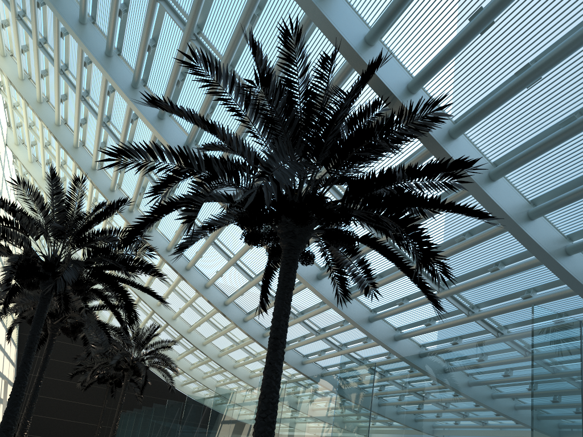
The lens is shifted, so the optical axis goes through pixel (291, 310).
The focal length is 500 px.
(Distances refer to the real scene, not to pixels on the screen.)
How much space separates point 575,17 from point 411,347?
24.4 meters

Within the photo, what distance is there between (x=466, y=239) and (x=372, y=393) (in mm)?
4635

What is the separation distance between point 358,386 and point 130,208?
14.0 m

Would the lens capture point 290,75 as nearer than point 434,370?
No

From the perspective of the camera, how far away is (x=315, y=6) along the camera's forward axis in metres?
7.27

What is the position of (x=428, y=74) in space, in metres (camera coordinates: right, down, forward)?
(2.02, -3.47, 7.30)

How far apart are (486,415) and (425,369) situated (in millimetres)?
1049

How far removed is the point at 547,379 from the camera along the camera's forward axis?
3.58m

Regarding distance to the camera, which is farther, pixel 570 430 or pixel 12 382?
pixel 12 382

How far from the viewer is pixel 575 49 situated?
601 cm

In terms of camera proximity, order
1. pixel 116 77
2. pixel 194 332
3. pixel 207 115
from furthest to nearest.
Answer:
pixel 194 332, pixel 116 77, pixel 207 115

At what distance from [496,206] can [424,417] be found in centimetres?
439

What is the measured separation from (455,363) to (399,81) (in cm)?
482

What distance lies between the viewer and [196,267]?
60.9 feet

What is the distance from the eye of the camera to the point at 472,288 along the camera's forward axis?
1045cm

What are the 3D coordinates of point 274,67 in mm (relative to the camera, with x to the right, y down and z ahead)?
(-303, -4399, 8966)

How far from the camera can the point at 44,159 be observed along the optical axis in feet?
69.0

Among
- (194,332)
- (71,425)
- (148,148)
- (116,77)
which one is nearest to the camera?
(148,148)

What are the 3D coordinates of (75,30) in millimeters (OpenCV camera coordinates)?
(-5246, -6812, 12053)

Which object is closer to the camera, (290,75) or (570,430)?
(570,430)

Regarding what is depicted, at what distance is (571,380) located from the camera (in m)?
3.68

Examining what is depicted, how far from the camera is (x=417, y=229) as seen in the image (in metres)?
5.91

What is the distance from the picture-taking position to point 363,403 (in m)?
6.19
